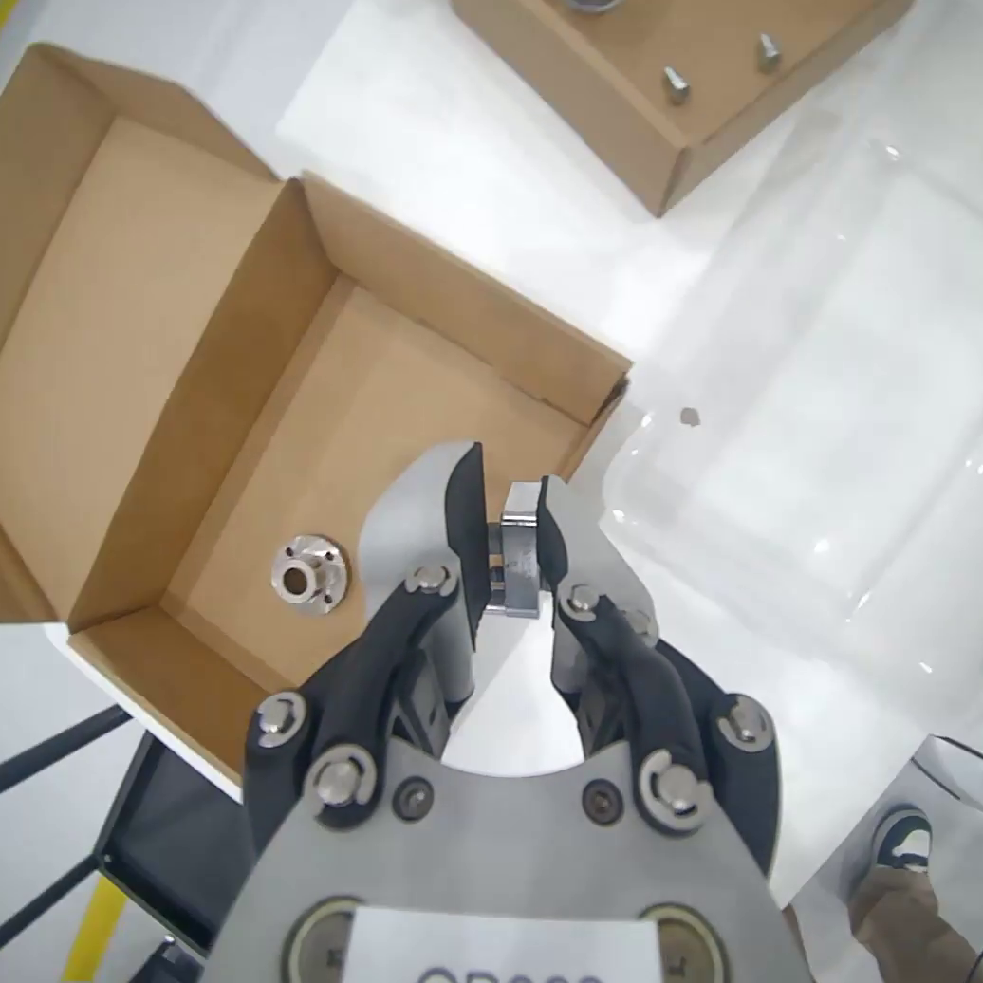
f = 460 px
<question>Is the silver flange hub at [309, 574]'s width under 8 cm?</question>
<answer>Yes.</answer>
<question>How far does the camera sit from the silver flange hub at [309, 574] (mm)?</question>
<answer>301 mm.</answer>
